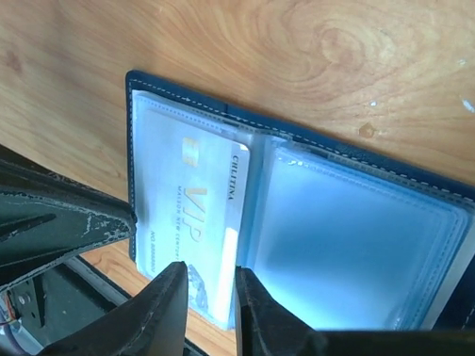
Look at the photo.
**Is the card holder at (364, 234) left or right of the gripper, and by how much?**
Right: 49 millimetres.

